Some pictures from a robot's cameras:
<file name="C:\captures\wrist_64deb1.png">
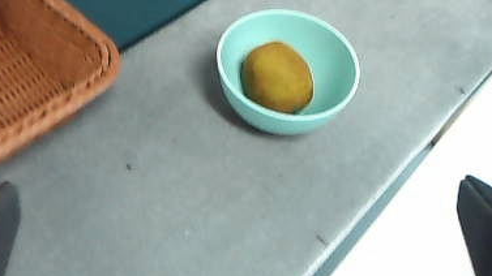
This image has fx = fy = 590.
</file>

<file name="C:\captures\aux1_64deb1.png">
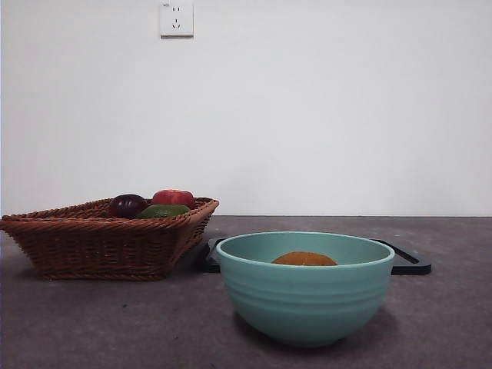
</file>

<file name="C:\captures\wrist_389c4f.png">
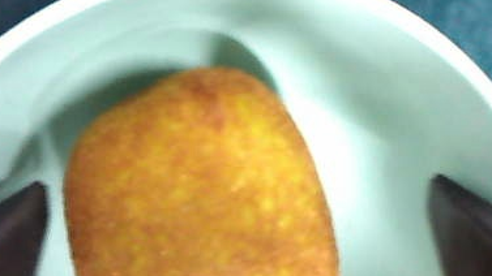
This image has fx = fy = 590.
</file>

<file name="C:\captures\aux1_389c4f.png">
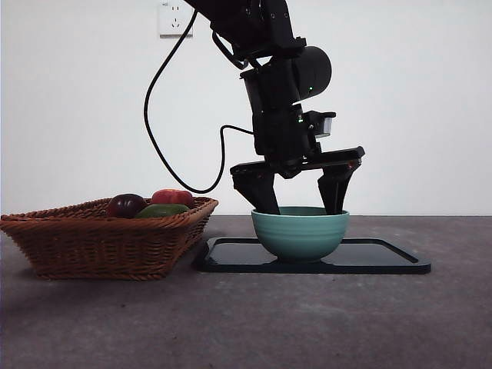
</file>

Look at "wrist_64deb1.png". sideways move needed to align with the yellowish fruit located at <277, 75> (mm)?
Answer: My estimate is 30 millimeters right.
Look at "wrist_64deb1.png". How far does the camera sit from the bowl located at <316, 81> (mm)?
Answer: It's about 545 millimeters away.
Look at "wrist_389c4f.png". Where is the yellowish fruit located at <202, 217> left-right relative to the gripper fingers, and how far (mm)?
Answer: 8 millimeters left, approximately.
